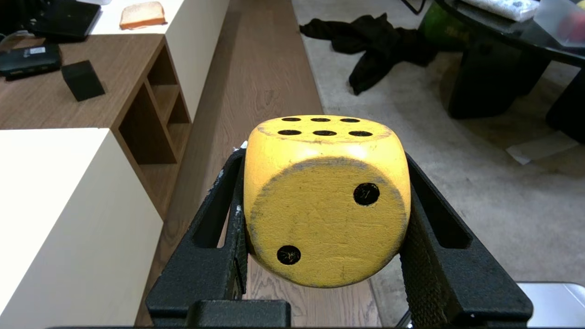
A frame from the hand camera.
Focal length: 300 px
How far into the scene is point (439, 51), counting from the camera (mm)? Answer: around 1485 millimeters
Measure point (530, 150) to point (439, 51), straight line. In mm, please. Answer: around 693 millimeters
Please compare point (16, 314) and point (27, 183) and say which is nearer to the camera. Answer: point (16, 314)
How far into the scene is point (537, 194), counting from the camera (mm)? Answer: around 894 millimeters
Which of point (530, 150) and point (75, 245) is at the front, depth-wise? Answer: point (75, 245)
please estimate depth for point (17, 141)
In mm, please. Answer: around 464 millimeters
